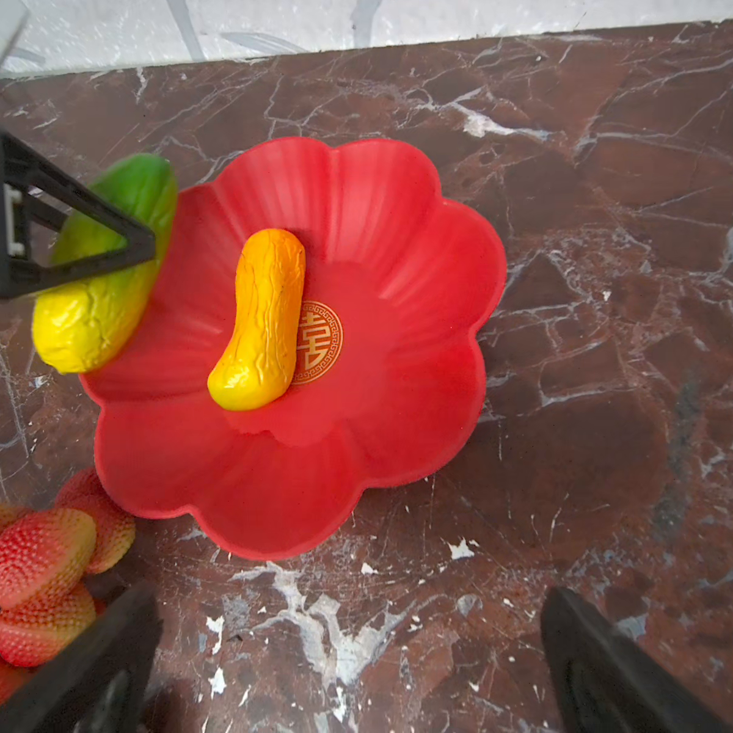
Operator: If the gold emblem slid steadily leftward across the picture while the red-yellow strawberry-like fruit at pixel (40, 553) stayed put, would their side-to-side gap shrink at first?
Robot: Yes
Operator: To shift a zoomed-in viewing window from the gold emblem over to the red-yellow strawberry-like fruit at pixel (40, 553), would the window move right or left?
Robot: Left
Operator: Suppose the red-yellow strawberry-like fruit at pixel (40, 553) and the gold emblem were shifted, keeping their distances from the camera, so it looked straight through both. Which would be at the back, the gold emblem or the red-yellow strawberry-like fruit at pixel (40, 553)?
Robot: The gold emblem
